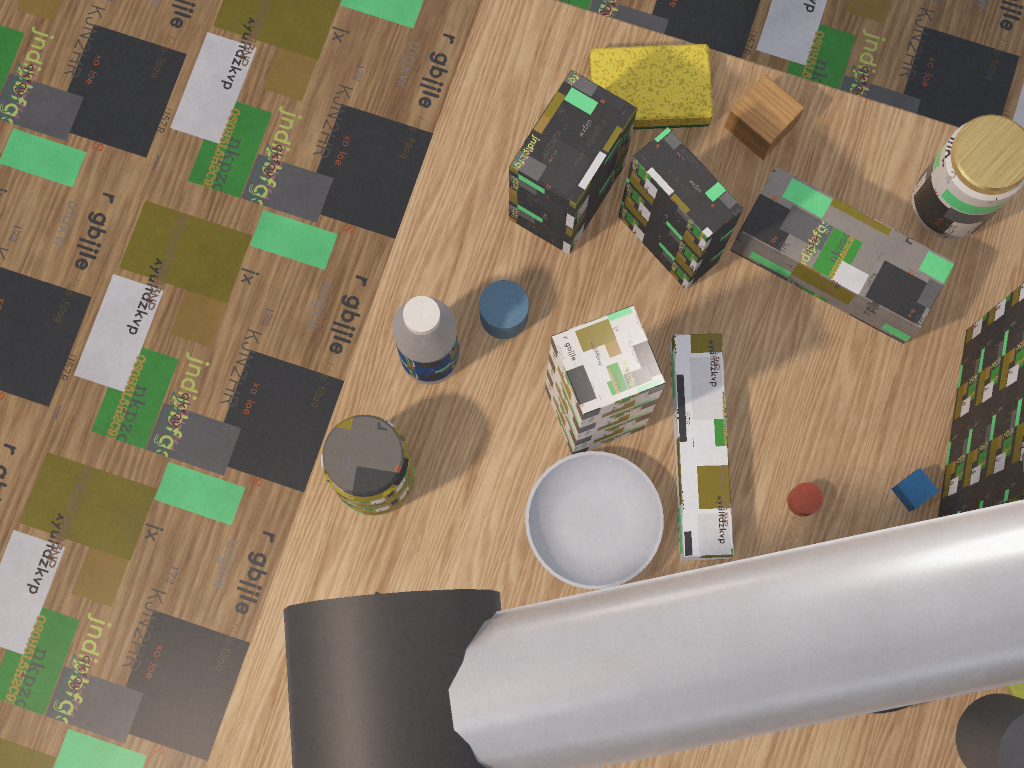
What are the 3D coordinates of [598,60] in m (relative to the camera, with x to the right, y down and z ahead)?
(0.080, -0.298, 1.592)

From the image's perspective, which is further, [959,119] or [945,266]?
[959,119]

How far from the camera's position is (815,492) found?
1524mm

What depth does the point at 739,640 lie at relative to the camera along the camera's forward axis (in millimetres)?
783

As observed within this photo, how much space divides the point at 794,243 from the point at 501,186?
10.89 inches

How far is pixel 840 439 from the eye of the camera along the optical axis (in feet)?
5.11

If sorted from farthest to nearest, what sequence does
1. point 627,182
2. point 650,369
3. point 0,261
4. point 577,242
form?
1. point 0,261
2. point 577,242
3. point 627,182
4. point 650,369

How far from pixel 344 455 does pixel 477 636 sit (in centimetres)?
61.9

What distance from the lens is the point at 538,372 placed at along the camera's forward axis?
1566mm

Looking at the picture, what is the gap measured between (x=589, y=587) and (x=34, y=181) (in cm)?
123.5

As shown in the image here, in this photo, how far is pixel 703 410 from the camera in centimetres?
152.2

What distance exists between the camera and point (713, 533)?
59.12 inches

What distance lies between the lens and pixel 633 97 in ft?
5.20

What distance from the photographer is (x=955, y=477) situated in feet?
4.93

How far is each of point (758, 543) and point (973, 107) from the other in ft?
3.63

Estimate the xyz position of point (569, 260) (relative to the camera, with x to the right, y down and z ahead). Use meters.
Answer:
(0.053, -0.113, 1.586)

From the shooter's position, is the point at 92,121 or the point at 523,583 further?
the point at 92,121
